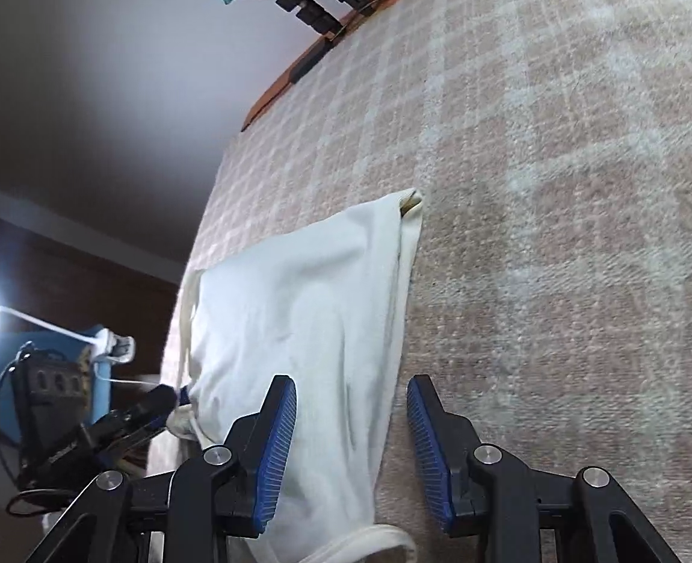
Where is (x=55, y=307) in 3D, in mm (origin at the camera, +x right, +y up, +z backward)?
(-1089, -95, -1091)

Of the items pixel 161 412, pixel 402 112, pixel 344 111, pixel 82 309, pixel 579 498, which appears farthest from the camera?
pixel 82 309

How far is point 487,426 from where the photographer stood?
0.093 metres

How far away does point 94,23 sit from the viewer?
35.6 cm

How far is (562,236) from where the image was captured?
0.093m

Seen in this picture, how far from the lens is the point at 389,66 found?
0.209m

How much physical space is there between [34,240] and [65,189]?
376mm

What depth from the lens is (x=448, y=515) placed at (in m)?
0.064

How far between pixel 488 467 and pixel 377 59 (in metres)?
0.250

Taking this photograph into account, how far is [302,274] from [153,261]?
1.500 meters

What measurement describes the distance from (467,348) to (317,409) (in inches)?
2.25

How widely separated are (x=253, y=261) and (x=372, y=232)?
82 millimetres

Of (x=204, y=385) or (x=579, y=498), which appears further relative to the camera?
(x=204, y=385)

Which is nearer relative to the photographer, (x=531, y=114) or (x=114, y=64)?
(x=531, y=114)

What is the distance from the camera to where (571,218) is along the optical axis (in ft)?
0.302

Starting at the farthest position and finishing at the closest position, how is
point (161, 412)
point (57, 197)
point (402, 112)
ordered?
point (57, 197) > point (161, 412) > point (402, 112)

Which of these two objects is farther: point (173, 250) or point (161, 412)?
point (173, 250)

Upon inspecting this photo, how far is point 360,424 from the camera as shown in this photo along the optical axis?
0.124m

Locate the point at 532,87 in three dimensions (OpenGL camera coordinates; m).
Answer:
(0.071, 0.074, -0.117)

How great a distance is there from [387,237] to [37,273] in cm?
151.1

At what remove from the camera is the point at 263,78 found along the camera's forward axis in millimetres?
468

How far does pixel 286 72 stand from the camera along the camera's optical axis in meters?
0.443

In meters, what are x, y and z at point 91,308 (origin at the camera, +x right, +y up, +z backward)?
(-0.977, -0.101, -1.201)
